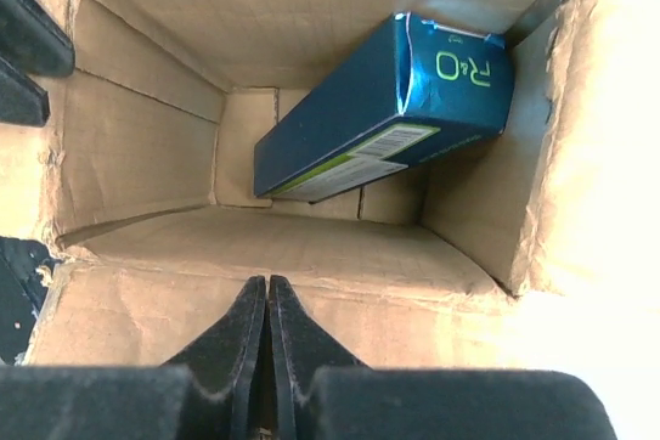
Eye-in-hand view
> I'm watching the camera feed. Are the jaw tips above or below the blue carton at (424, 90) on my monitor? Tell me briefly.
In the image, the jaw tips are below the blue carton at (424, 90).
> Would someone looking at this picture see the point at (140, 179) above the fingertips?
Yes.
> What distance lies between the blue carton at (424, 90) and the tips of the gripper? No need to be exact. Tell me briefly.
About 9 centimetres from the blue carton.
